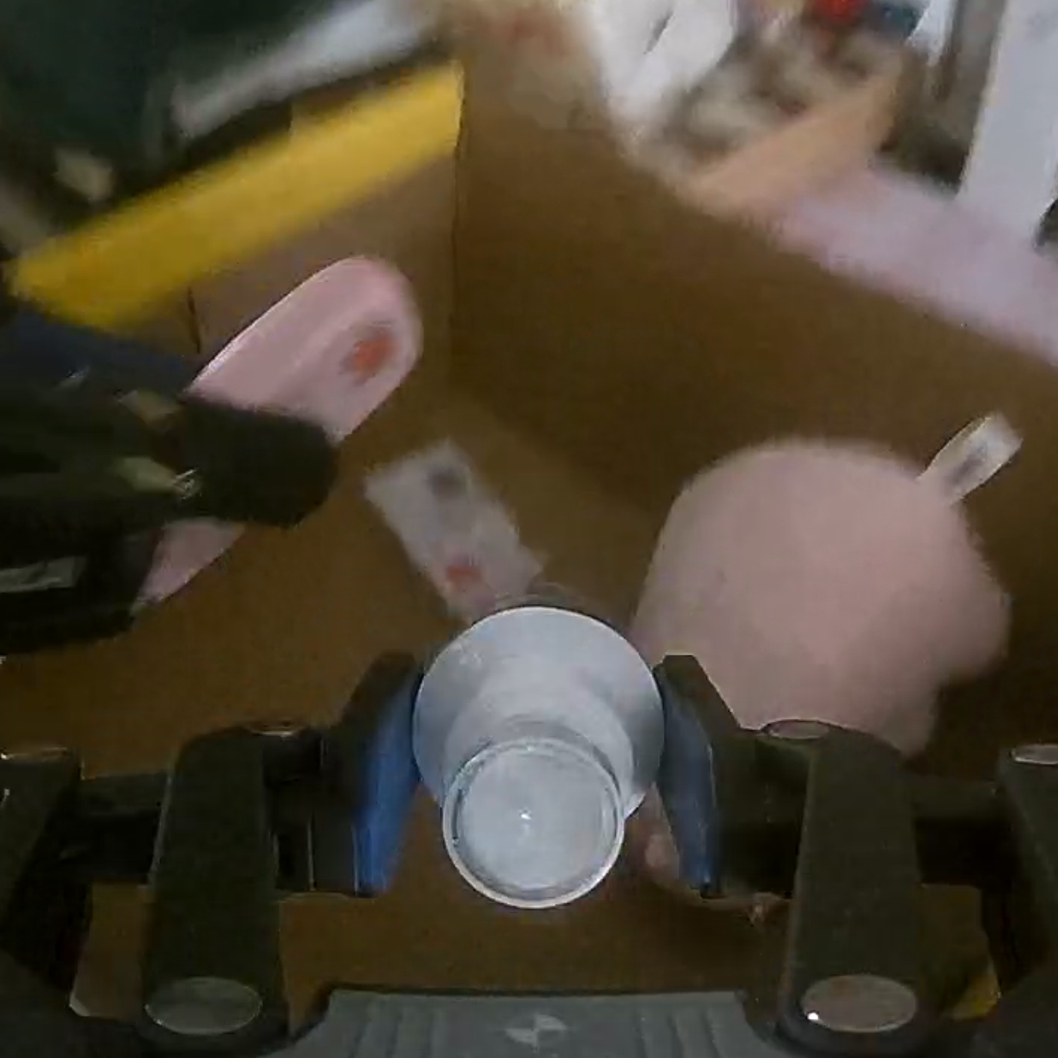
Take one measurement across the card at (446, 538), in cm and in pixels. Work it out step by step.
Actual span ~ 3.3 cm
Edge pixels: (410, 563), (503, 501)
Apparent span = sqrt((503 - 410)**2 + (563 - 501)**2) = 112 px
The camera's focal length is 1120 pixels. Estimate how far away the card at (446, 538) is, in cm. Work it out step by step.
Distance = focal length * actual span / apparent span = 1120 * 3.3 / 112 = 33.0 cm
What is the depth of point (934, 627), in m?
0.226
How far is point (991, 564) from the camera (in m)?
0.251
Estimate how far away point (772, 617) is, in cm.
22.5
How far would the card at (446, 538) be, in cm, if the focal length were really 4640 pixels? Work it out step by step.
Distance = focal length * actual span / apparent span = 4640 * 3.3 / 112 = 136.7 cm
